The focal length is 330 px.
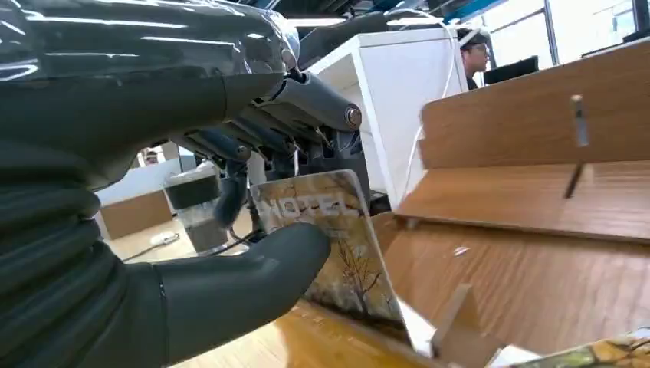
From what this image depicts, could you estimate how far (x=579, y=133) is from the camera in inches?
6.62

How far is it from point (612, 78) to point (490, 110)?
0.195 feet

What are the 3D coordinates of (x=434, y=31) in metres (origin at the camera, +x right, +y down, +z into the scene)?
(0.146, -0.216, 0.456)

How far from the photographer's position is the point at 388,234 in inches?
8.04

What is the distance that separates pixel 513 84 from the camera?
0.186 m

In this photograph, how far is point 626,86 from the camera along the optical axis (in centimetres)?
14.9

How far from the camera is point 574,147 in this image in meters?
0.172

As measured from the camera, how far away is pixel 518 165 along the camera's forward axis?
197 millimetres

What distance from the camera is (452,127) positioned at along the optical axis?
22.5cm

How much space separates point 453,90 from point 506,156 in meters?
0.326

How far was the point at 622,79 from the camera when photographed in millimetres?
150

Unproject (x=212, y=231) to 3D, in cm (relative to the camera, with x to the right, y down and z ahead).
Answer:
(-19.3, 7.5, 53.5)
